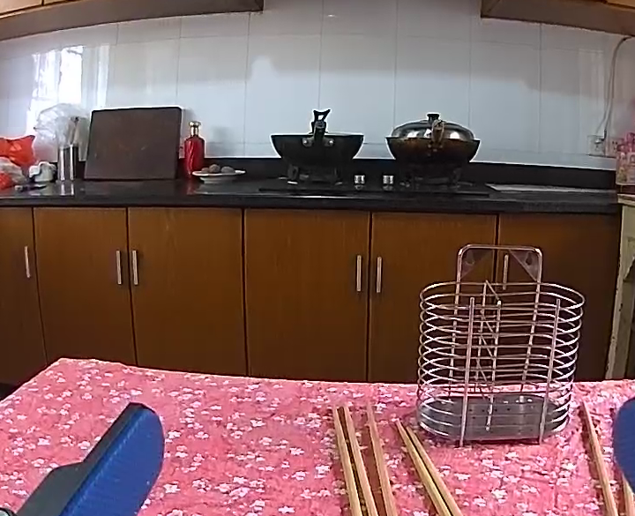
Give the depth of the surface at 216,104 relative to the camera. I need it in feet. 6.7
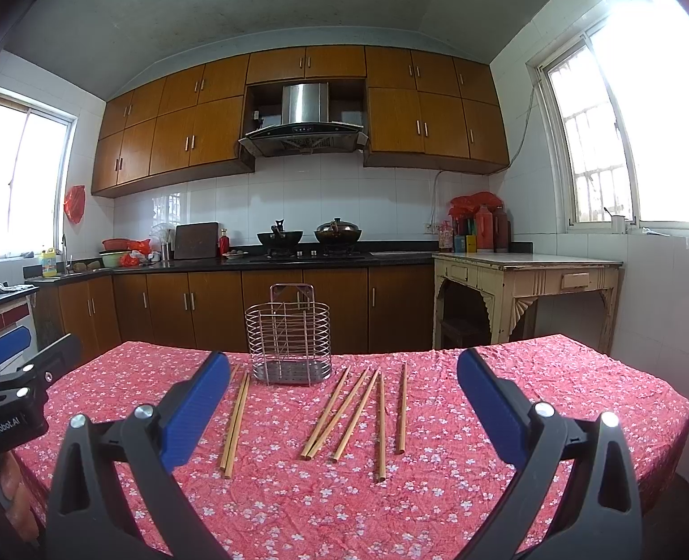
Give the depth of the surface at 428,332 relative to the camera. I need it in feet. 5.3
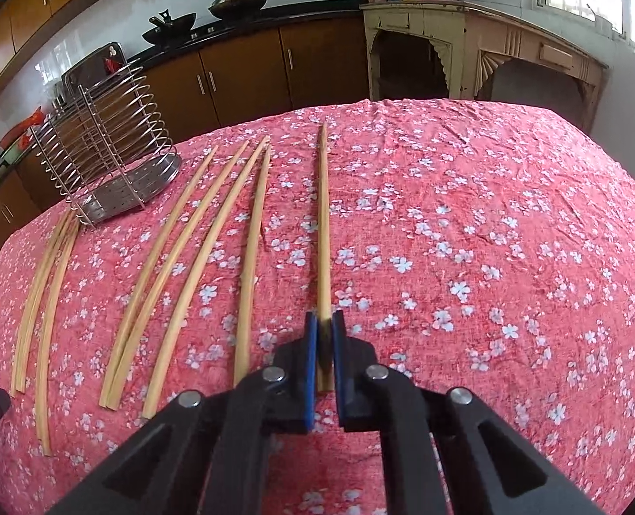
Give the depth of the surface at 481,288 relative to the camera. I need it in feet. 0.4
